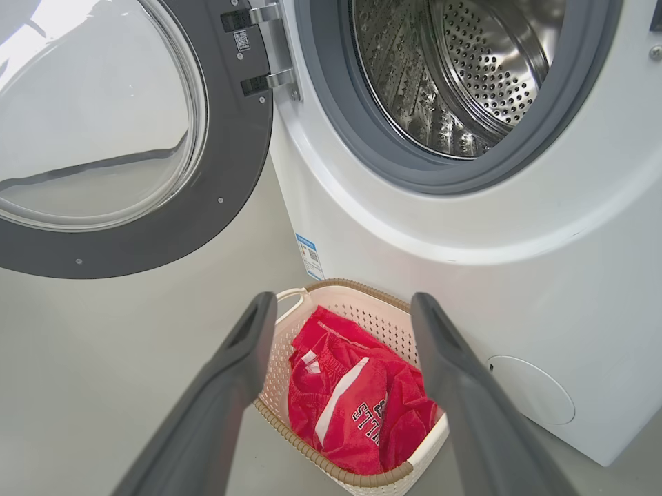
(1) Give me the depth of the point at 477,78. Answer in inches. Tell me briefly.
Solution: Approximately 21.6 inches.
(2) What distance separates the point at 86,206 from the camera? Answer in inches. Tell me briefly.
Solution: About 16.0 inches from the camera.
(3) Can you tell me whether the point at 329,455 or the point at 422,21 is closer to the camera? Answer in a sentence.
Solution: The point at 329,455 is closer.
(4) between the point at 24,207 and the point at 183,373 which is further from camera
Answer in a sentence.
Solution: It's the point at 183,373.
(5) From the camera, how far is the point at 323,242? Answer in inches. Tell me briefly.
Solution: Roughly 23.0 inches.
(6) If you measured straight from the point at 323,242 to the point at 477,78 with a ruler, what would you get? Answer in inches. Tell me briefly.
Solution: Just about 14.7 inches.
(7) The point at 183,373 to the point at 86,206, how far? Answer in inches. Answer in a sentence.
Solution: The distance is about 12.7 inches.
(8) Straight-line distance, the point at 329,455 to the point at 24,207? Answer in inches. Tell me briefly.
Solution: 17.1 inches or so.
